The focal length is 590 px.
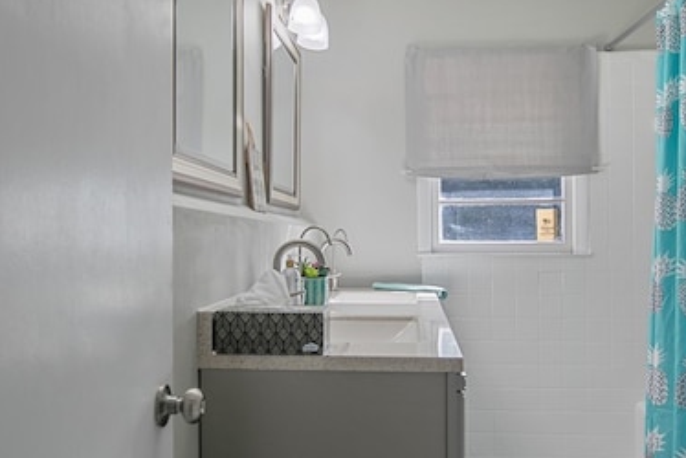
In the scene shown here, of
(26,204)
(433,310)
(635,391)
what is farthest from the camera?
(635,391)

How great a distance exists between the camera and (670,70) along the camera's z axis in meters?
2.23

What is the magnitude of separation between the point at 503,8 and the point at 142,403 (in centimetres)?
282

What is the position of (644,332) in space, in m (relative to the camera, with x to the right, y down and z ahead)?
(1.49, 0.51, 2.77)

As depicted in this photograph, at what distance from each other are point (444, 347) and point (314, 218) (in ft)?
5.71

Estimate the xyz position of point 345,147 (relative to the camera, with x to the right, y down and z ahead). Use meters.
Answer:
(0.02, -0.41, 3.05)

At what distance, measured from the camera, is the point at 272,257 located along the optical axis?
2155mm

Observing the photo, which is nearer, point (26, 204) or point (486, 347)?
point (26, 204)

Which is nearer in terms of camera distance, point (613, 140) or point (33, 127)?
point (33, 127)

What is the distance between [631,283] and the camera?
2.81m

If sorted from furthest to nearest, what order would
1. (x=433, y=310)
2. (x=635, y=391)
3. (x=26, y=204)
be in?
(x=635, y=391) → (x=433, y=310) → (x=26, y=204)

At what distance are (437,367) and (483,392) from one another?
1.71m

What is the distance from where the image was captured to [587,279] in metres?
2.83

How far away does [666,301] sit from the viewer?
2.09 m

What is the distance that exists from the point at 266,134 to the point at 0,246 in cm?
188

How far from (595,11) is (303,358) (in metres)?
2.51

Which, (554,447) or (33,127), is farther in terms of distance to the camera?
(554,447)

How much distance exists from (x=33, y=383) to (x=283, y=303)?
121 cm

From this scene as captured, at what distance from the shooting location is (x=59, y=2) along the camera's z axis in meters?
0.58

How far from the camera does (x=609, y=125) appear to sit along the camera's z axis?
2849mm

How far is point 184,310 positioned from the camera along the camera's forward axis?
4.30ft

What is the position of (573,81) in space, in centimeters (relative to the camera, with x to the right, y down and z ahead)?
(114, -72, 287)

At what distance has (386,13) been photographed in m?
3.06
